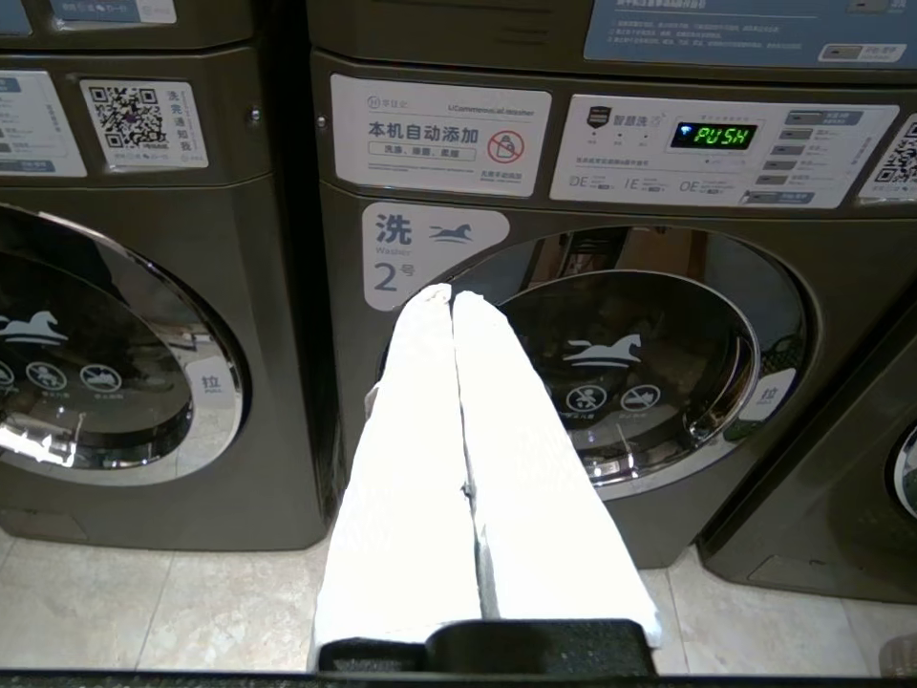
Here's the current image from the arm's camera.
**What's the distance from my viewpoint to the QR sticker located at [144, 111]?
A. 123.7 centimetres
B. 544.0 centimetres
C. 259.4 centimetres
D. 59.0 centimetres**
D

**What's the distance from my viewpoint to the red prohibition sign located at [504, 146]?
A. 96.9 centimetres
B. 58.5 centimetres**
B

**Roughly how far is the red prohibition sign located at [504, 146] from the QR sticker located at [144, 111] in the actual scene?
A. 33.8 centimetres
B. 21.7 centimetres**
A

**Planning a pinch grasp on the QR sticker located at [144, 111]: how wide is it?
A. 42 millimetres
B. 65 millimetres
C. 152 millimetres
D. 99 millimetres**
D

